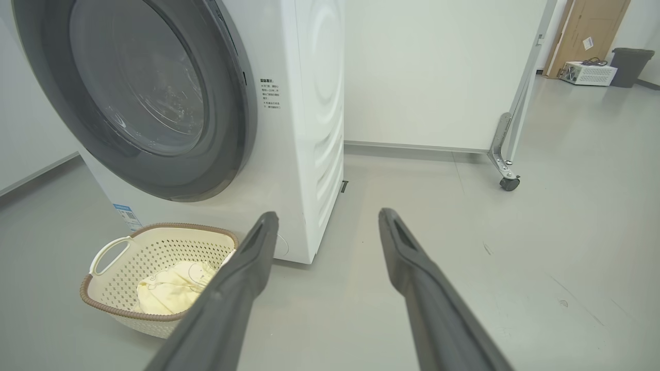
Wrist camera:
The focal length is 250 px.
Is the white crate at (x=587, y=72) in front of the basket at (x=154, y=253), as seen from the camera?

No.

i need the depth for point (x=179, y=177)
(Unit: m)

0.517

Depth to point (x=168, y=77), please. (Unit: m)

0.499

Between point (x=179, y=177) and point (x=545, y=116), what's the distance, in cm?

190.3

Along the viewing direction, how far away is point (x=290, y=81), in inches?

15.4

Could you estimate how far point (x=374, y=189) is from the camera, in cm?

94.5

